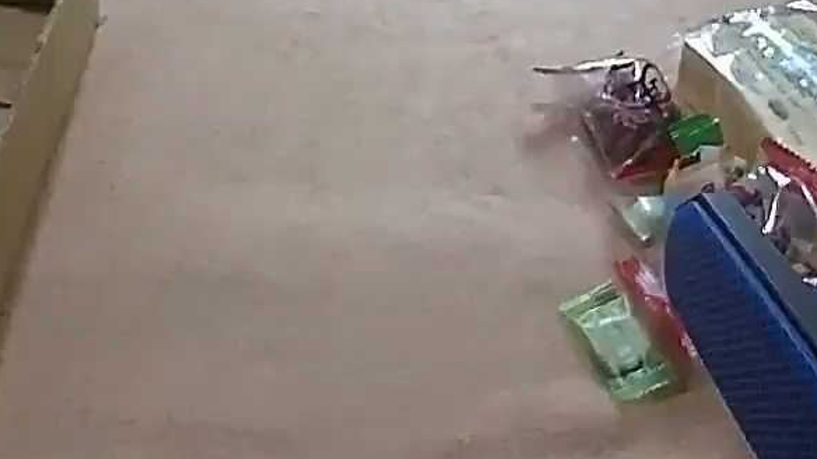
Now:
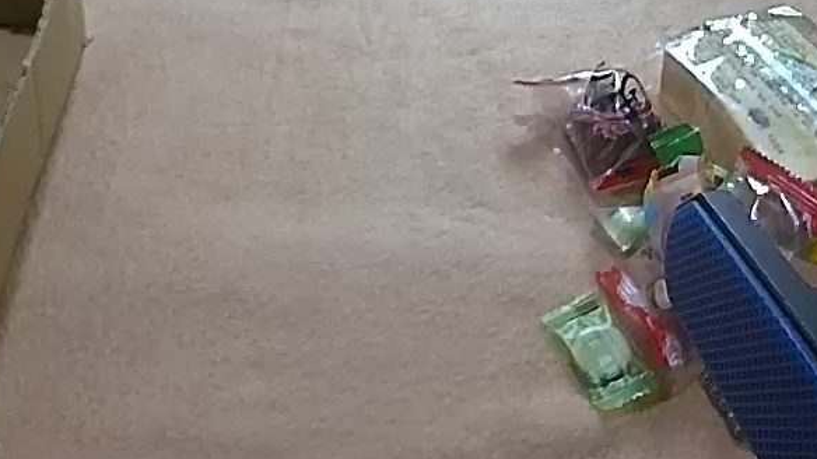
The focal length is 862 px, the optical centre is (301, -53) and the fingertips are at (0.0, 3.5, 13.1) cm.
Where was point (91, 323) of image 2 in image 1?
[100, 305]
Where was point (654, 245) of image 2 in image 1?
[665, 239]
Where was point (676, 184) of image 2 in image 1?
[698, 173]
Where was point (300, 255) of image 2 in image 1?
[311, 239]
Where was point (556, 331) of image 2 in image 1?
[575, 320]
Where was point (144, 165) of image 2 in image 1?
[156, 146]
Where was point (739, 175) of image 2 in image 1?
[760, 166]
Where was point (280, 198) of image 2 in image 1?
[293, 180]
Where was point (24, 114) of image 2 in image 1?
[37, 92]
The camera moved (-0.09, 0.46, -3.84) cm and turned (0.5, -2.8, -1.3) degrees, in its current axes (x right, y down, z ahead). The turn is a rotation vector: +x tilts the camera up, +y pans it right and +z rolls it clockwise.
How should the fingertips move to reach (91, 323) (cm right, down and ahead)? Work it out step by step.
Match in image 1: (100, 305)
Lens distortion: too large to triangulate
Depth by eye ~ 28.1 cm
Right of the camera ~ -7.5 cm
Down from the camera ~ 13.5 cm
Offset = (right, down, depth) - fingertips = (-7.5, 13.5, 28.1) - (0.0, 3.5, 13.1) = (-7.5, 10.0, 15.0) cm
Is that point where the fingertips would close? no
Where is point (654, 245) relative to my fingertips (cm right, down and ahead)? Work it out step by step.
Match in image 1: (665, 239)
Lens distortion: too large to triangulate
Depth by eye ~ 29.1 cm
Right of the camera ~ 13.3 cm
Down from the camera ~ 11.2 cm
Offset = (right, down, depth) - fingertips = (13.3, 11.2, 29.1) - (0.0, 3.5, 13.1) = (13.3, 7.7, 16.0) cm
Is that point where the fingertips would close? no
